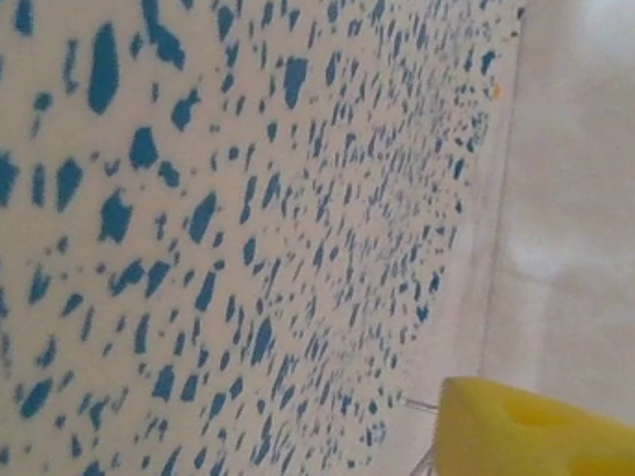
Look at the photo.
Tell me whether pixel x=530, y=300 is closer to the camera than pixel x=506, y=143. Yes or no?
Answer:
No.
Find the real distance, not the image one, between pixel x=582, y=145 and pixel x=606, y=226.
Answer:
~5.6 cm.
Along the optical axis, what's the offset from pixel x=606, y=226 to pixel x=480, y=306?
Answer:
~7.5 cm.
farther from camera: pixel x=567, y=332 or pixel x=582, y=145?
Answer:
Pixel x=567, y=332.
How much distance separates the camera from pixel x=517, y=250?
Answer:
~47.1 cm.
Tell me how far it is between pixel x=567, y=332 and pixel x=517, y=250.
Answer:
~7.3 cm.
